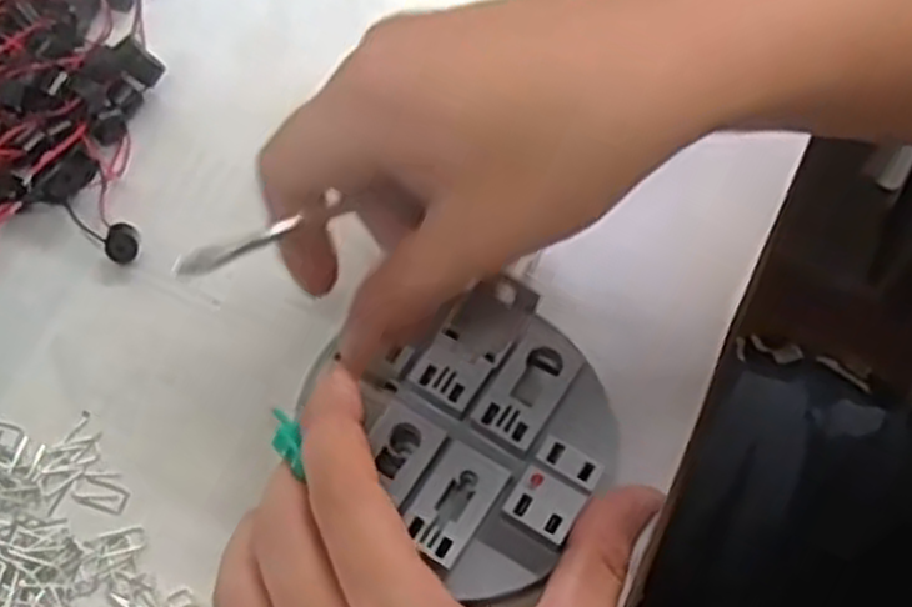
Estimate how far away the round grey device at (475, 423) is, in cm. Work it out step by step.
Edges: (381, 362), (545, 582)
Real size ≈ 8.9 cm
Apparent size = √((545 - 381)² + (582 - 362)²) = 274 px
Focal length ≈ 990 px
Distance = focal length × real size / apparent size = 990 × 8.9 / 274 = 32.2 cm
